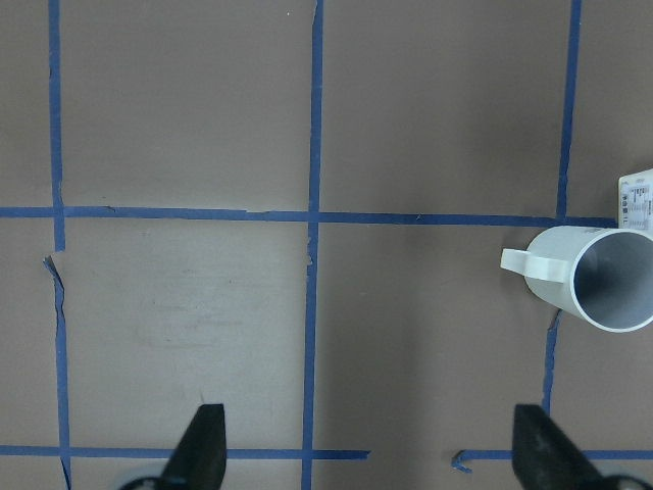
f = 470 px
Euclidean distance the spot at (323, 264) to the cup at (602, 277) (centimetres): 26.3
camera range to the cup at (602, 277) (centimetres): 44.5
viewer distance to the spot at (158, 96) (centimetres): 43.5
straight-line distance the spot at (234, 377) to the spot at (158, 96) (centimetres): 27.6
